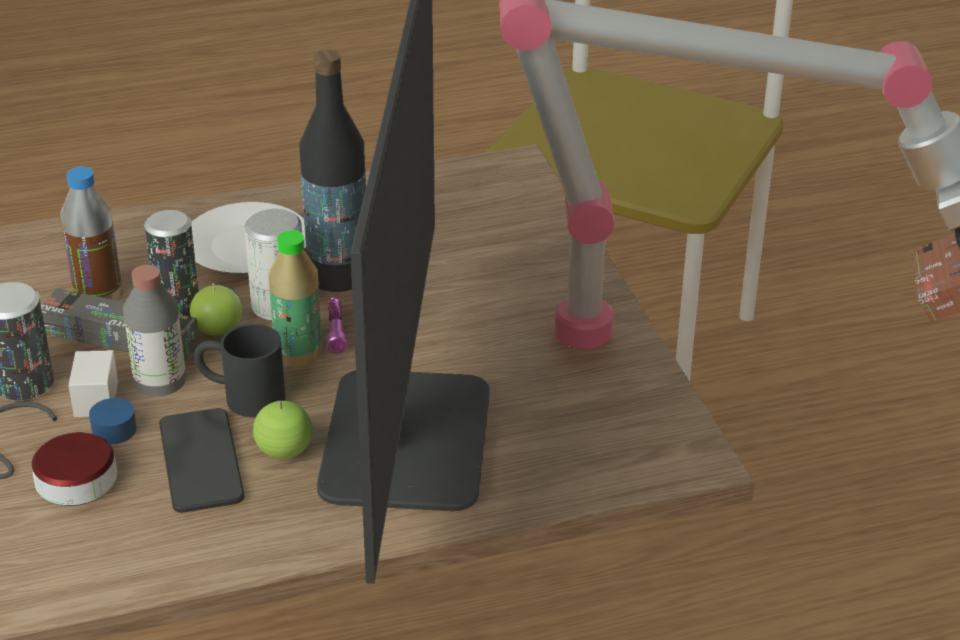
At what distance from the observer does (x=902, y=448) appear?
3120mm

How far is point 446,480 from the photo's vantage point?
1.819 meters

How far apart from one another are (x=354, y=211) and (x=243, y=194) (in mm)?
287

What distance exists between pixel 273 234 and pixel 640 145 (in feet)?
4.004

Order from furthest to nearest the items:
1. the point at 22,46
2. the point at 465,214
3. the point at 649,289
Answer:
1. the point at 22,46
2. the point at 649,289
3. the point at 465,214

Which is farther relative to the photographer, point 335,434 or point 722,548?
point 722,548

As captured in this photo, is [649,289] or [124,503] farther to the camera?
[649,289]

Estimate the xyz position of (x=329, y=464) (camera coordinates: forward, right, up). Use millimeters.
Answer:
(1838, -159, -153)

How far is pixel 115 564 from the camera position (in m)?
1.731

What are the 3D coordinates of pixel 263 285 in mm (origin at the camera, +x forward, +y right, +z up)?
(2024, -253, 40)

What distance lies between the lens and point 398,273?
1673 millimetres

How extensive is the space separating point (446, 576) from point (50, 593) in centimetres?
122.3

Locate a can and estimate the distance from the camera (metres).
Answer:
(74, 469), 1.792 metres

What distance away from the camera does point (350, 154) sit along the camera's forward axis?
6.569ft

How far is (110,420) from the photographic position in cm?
186.9

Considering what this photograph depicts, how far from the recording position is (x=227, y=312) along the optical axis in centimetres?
200.4

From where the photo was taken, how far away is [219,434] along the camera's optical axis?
187.9cm

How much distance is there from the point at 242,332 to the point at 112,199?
1944 mm

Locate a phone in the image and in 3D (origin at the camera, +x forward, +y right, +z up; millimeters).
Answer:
[201, 460], at (1845, -296, -149)
